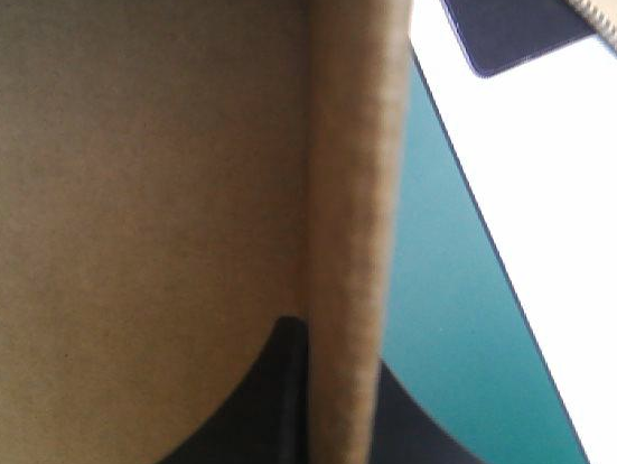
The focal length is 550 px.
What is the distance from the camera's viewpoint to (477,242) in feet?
0.898

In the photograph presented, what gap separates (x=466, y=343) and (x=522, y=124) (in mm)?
113

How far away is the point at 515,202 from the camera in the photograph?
27.5 cm

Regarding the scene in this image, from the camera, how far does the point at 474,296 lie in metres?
0.274

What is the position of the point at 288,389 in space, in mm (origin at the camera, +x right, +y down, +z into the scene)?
(-3, 25, 89)

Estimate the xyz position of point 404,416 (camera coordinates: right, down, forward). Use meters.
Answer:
(0.014, 0.027, 0.082)

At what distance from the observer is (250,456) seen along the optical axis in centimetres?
7.1

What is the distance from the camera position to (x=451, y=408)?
271 millimetres

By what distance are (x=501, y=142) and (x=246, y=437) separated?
0.236 metres

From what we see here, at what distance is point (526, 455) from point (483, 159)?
0.148 m

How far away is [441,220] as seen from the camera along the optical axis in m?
0.270

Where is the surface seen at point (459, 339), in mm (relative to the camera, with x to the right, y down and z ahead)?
(74, 52, 273)

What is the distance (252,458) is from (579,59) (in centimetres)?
28.5

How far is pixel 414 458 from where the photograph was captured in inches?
2.80

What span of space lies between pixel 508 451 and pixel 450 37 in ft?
0.675

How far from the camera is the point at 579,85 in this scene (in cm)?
28.4

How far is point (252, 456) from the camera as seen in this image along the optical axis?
0.233 feet
